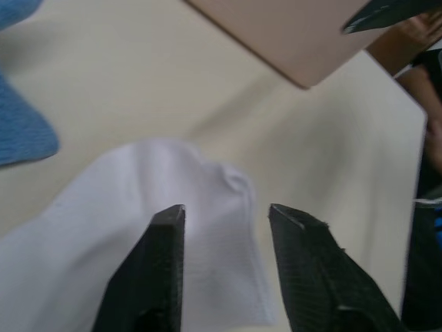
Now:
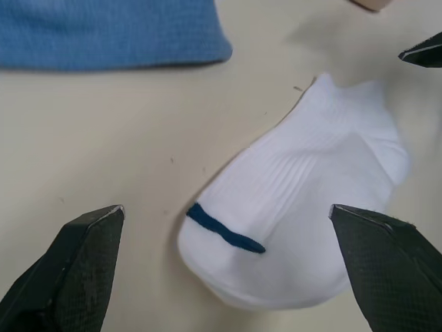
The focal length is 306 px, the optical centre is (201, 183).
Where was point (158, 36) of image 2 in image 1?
out of view
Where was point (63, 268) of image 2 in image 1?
on the gripper
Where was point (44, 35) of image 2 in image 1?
out of view
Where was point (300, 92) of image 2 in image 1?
hidden
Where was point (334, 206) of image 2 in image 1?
on the gripper
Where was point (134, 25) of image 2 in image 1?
out of view
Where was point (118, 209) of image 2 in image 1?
on the gripper
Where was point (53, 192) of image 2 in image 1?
out of view
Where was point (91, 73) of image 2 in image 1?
out of view
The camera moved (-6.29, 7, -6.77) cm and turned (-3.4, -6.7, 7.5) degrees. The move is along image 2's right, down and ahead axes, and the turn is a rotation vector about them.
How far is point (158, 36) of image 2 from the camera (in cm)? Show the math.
Same point in image 1: out of view, so can't triangulate
Depth by eye ~ 16.9 cm
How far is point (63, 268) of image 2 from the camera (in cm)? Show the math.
Same point in image 1: it moves with the camera, so can't triangulate
Depth by eye ~ 6.2 cm
